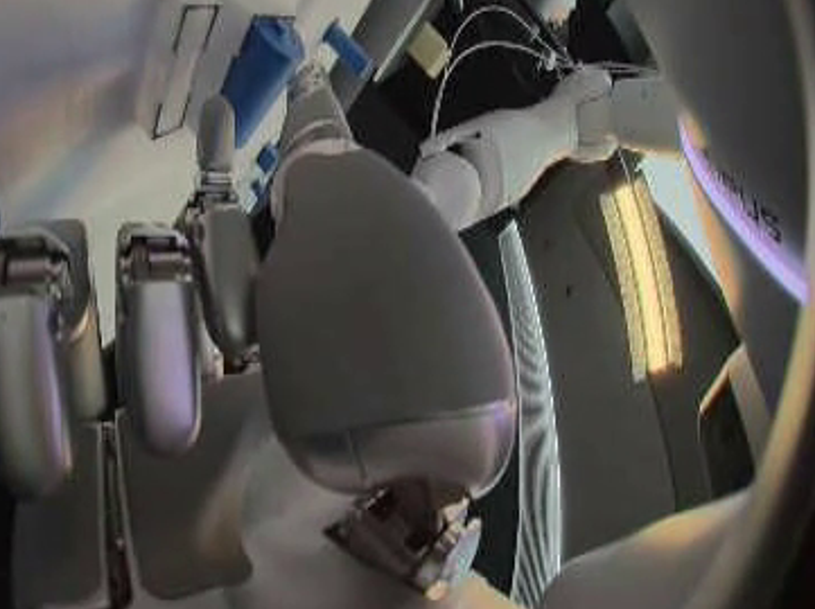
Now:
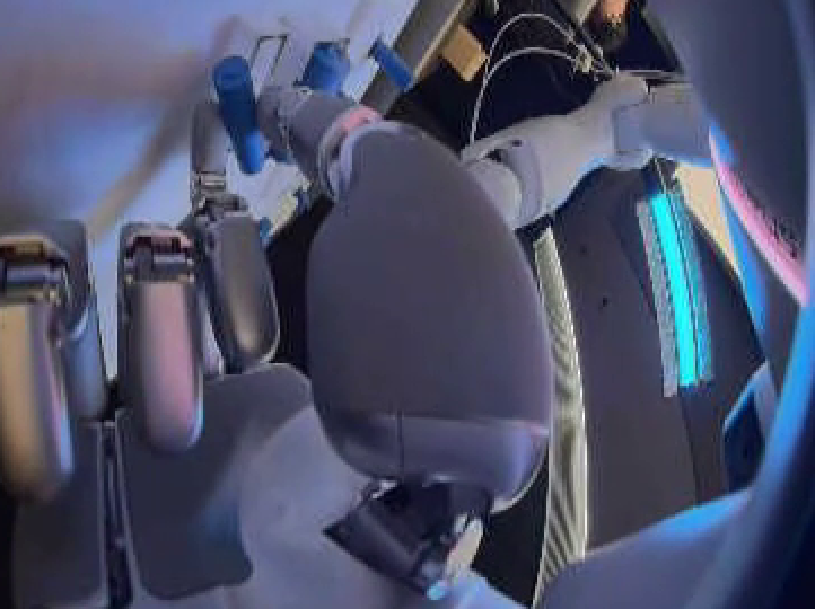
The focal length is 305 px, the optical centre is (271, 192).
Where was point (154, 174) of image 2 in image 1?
[82, 160]
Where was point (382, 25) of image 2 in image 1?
[338, 10]
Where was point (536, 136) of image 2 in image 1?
[497, 129]
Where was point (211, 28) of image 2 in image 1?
out of view
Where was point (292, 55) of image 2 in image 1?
[225, 28]
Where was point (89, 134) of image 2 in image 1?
[1, 112]
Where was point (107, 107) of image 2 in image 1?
[19, 82]
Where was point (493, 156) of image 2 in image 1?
[453, 150]
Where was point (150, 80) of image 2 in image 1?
[66, 53]
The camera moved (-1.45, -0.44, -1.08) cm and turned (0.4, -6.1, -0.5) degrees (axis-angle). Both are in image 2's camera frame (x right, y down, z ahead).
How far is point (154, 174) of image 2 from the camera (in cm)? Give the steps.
In image 1: (82, 160)
Lens distortion: too large to triangulate
Estimated depth: about 13.7 cm
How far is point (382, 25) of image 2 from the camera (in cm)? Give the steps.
In image 1: (338, 10)
Lens distortion: too large to triangulate
Estimated depth: about 24.5 cm
